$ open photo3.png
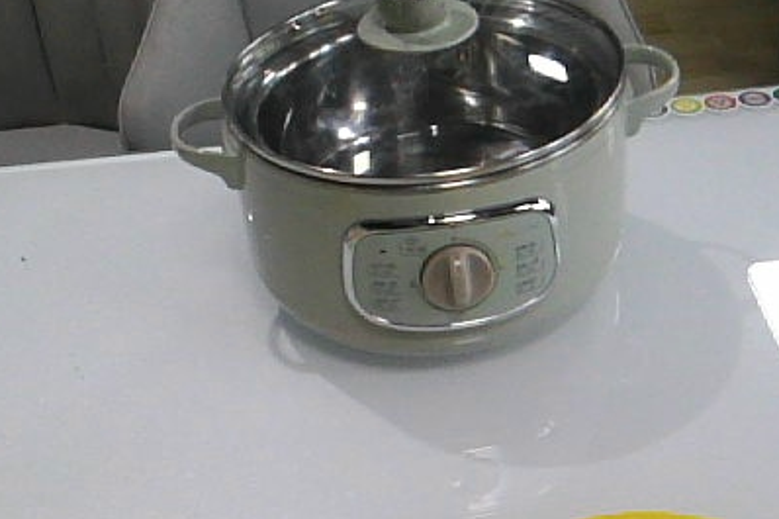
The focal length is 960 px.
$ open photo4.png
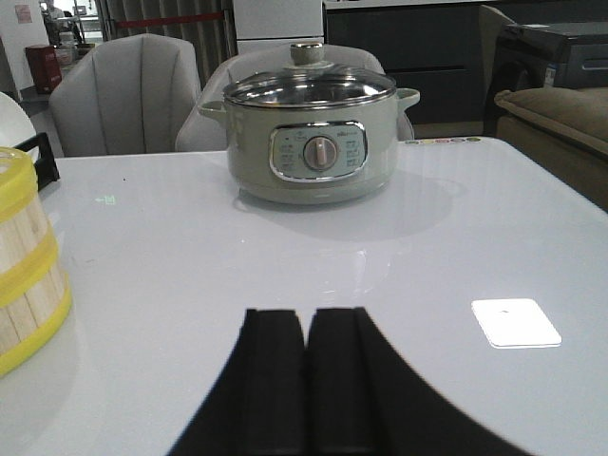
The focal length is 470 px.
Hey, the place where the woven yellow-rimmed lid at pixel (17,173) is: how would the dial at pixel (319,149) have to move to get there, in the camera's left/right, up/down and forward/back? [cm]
24.9 left, 4.5 down, 17.7 back
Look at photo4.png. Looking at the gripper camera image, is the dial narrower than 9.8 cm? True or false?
true
